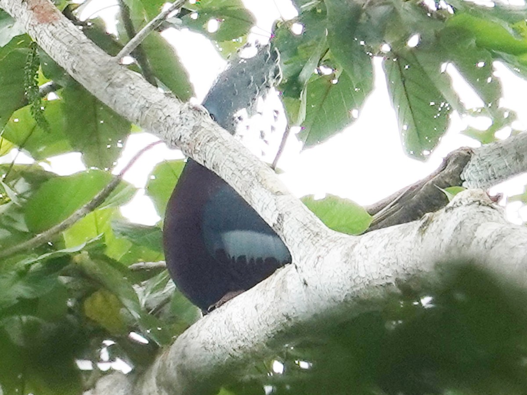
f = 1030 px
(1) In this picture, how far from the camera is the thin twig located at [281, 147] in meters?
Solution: 1.89 metres
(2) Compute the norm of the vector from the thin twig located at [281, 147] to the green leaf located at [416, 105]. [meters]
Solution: 0.26 metres
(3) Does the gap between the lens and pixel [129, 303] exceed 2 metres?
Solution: no
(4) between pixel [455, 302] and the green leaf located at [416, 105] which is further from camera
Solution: the green leaf located at [416, 105]
